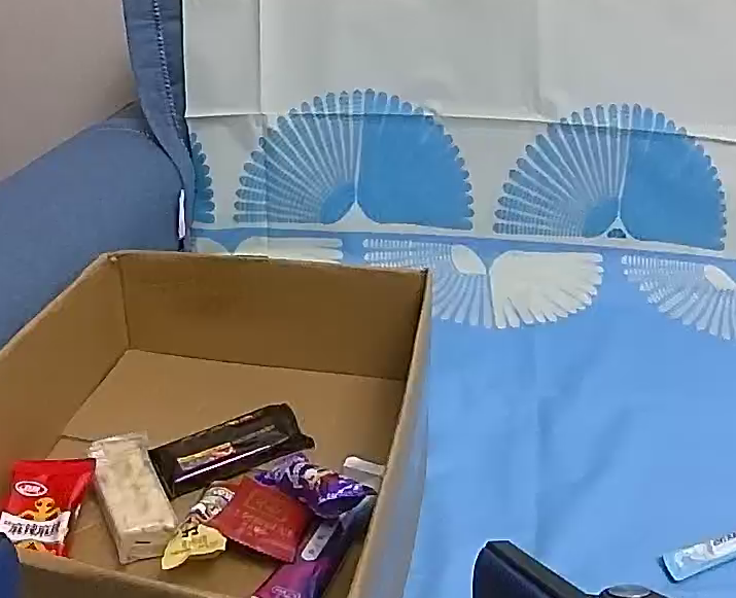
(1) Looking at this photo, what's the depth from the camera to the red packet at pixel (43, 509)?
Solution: 0.47 m
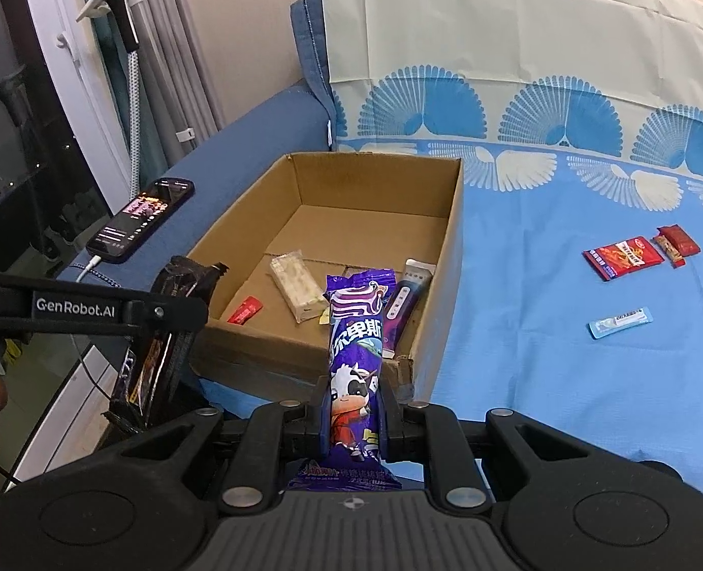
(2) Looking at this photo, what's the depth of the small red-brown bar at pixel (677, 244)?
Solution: 0.46 m
